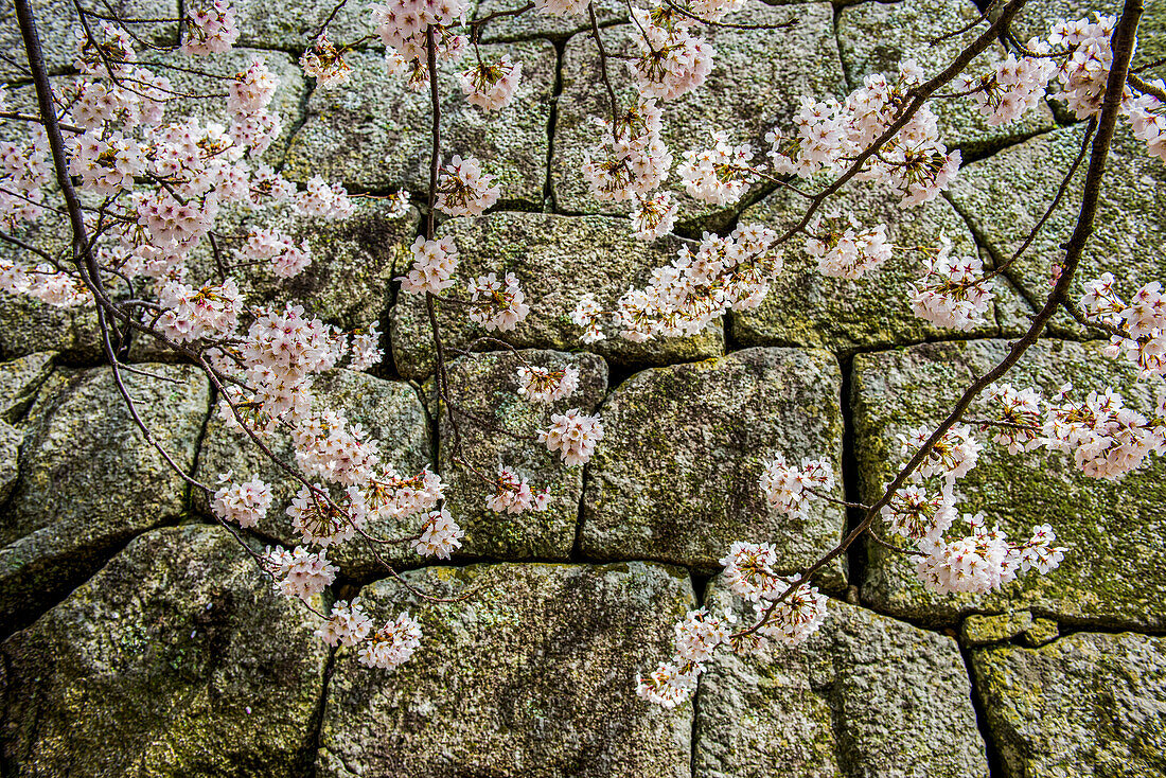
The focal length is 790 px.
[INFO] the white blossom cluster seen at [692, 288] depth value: 121 cm
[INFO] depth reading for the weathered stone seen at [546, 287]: 150 cm
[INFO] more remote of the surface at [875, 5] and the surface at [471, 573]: the surface at [875, 5]
